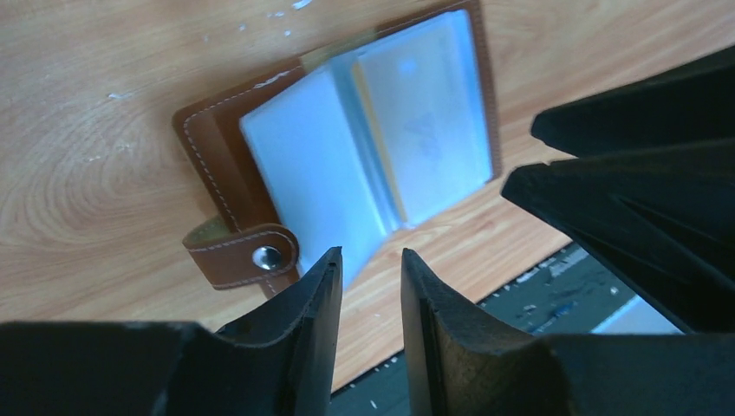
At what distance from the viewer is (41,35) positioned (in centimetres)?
12.1

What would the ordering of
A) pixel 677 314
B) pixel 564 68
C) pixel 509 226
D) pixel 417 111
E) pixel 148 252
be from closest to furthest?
pixel 677 314 < pixel 148 252 < pixel 417 111 < pixel 564 68 < pixel 509 226

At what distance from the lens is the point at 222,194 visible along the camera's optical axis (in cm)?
14.9

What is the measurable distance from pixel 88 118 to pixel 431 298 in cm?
13.6

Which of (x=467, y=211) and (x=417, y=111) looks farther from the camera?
(x=467, y=211)

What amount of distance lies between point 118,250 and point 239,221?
0.053 meters

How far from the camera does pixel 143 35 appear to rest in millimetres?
133

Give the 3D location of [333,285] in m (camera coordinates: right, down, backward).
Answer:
(-0.012, 0.021, -0.106)

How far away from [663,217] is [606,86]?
7.41 inches

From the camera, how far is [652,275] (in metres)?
0.123

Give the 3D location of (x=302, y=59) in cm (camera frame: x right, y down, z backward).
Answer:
(-3.0, -6.4, -15.7)

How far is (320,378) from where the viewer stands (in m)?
0.082

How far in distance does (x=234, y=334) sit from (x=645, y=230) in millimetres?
120

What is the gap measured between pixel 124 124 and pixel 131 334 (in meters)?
0.136

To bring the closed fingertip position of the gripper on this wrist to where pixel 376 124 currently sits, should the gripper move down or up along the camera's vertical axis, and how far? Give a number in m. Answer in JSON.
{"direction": "up", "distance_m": 0.058}

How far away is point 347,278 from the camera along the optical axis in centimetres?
18.6

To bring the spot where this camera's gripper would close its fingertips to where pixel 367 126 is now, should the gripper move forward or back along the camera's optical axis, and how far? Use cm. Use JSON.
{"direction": "forward", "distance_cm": 2.2}

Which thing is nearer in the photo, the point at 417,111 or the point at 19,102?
the point at 19,102

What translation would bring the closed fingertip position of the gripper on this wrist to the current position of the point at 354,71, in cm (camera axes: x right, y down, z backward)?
(-0.7, -7.7, -1.0)

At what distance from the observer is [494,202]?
9.68 inches

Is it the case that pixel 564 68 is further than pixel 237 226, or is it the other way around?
pixel 564 68

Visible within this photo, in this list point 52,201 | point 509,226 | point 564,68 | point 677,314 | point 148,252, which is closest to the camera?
point 677,314

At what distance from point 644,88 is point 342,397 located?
22.8 centimetres

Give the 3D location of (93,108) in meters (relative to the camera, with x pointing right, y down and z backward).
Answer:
(-0.101, -0.037, -0.133)

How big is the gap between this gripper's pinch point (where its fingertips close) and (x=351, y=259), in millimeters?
35

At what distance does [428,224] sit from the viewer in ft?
0.742

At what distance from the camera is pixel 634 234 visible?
0.388 ft
